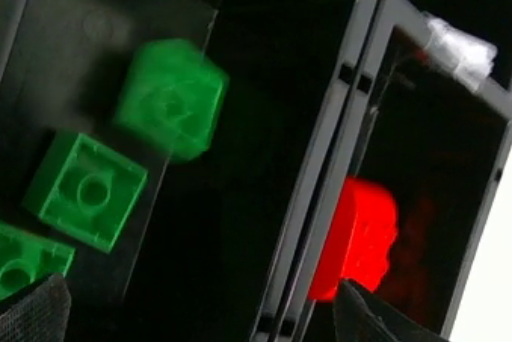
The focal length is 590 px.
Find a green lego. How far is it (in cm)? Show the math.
Position in the image: (171, 102)
Opposite edges: (158, 146), (188, 43)
Span in pixels = √((188 - 158)² + (146 - 43)²) = 107 px
Physical span ≈ 4.1 cm
Depth = focal length × physical span / span in pixels = 590 × 4.1 / 107 = 22.6 cm
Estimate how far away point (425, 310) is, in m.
0.28
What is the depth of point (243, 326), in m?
0.20
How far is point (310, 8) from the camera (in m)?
0.21
